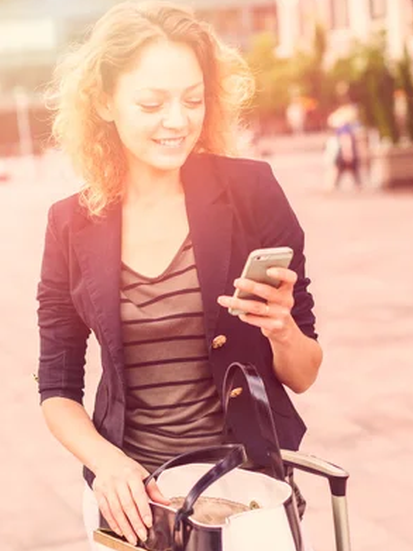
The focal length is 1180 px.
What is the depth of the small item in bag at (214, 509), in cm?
213.1
